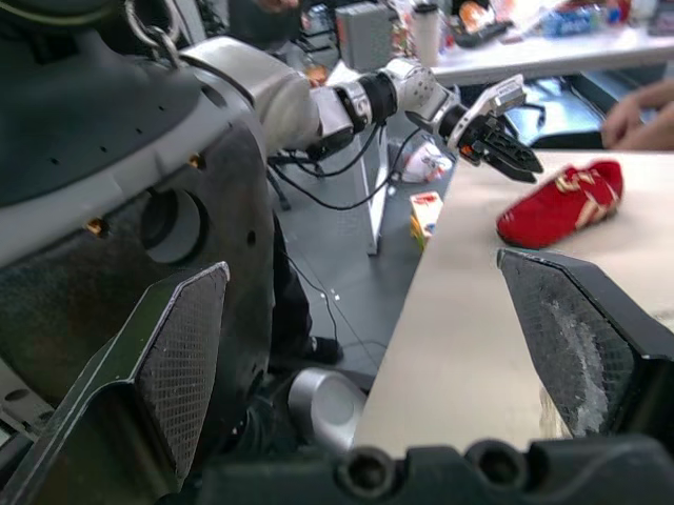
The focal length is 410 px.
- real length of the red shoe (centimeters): 15.3
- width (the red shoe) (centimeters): 6.6
